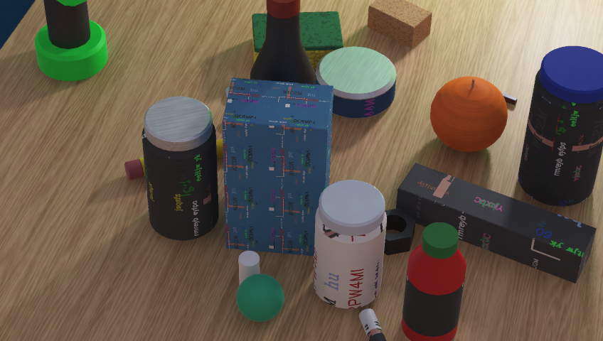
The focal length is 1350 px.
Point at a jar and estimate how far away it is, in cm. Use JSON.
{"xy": [564, 128], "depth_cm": 125.0}
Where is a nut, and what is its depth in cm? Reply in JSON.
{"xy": [402, 226], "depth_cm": 129.1}
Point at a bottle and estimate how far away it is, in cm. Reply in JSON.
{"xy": [434, 285], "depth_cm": 114.2}
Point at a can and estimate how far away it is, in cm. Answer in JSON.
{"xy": [358, 81], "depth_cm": 140.5}
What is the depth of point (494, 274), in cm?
126.1
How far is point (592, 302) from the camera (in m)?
1.239
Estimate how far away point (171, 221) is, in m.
1.261
